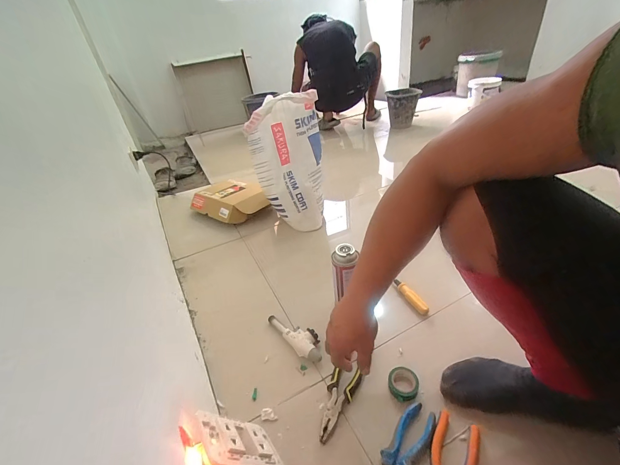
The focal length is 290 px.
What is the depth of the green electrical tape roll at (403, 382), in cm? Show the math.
Edge pixels: (403, 366), (403, 402)
Physical size ≈ 6.9 cm
Apparent size = 402 − 366 = 36 px
Depth = focal length × physical size ÷ apparent size = 290 × 6.9 ÷ 36 = 55.6 cm
